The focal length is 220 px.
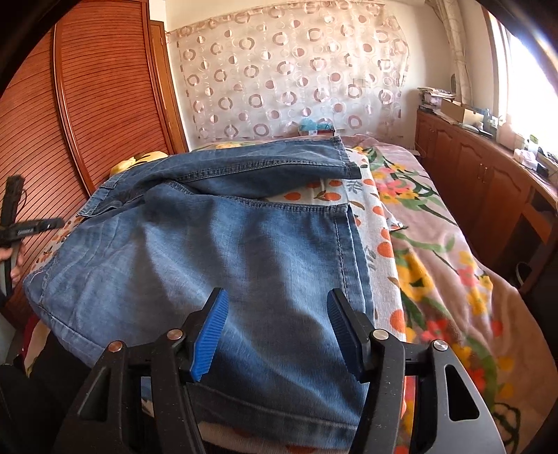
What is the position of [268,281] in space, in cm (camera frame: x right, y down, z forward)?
(-0.7, 3.4, 16.6)

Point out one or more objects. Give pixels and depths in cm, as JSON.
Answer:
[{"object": "patterned curtain", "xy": [289, 80], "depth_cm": 163.3}, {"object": "floral bedspread", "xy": [435, 244], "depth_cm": 52.2}]

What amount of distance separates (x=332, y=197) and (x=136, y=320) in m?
0.246

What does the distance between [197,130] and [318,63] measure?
1480mm

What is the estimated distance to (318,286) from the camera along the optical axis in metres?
0.159

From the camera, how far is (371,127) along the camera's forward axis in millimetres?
1742

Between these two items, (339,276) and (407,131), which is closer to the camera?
(339,276)

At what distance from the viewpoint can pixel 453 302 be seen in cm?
36.6

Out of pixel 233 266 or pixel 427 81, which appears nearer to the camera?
pixel 233 266

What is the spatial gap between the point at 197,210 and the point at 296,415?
228 millimetres

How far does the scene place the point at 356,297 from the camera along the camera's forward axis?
0.149m

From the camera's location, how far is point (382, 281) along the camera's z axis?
0.159 meters

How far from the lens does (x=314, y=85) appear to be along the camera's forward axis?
1.631 meters

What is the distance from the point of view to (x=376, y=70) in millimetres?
1364

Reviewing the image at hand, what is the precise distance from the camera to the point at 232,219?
0.232 meters

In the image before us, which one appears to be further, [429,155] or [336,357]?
[429,155]

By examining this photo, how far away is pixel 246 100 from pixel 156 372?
2269 mm

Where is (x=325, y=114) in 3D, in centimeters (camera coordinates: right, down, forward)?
(47.3, -118.5, 179.8)
